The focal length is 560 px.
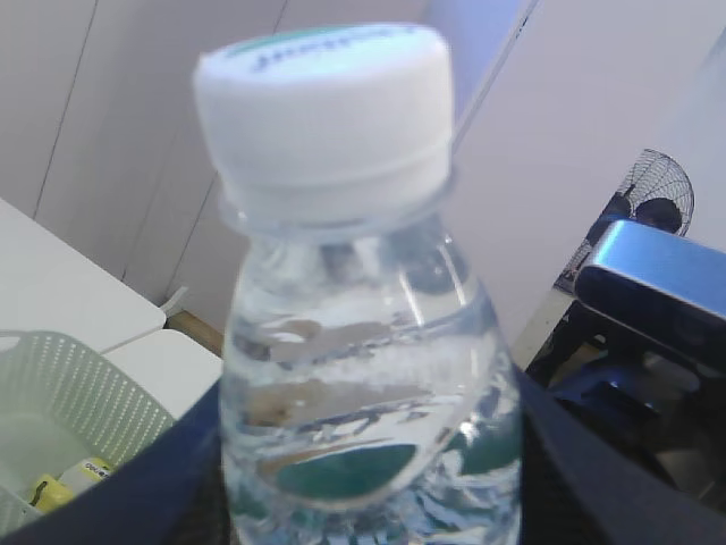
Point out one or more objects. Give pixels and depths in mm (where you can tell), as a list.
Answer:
- water bottle (363, 376)
- basket (67, 386): 570 mm

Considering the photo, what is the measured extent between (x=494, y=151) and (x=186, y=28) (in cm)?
82.7

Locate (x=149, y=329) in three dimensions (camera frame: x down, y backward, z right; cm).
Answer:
(10.6, -78.1, -29.9)

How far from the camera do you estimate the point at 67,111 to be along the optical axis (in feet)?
3.99

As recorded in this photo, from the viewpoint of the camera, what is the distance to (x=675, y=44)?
4.292ft

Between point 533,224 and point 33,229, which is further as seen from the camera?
point 533,224

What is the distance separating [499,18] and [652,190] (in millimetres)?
1098

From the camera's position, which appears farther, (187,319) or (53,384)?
(187,319)

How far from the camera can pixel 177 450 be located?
0.08m

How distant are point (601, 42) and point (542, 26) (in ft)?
0.47

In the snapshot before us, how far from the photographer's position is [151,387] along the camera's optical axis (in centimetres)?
68.6

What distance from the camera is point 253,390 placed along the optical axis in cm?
8.6

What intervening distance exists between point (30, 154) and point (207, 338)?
976 millimetres

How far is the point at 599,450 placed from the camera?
0.08m

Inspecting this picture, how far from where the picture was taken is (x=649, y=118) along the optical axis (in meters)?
1.35

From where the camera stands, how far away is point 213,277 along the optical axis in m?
1.95

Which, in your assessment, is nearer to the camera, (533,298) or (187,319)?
(533,298)

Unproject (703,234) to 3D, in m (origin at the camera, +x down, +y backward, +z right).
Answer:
(-0.073, -2.135, 1.288)
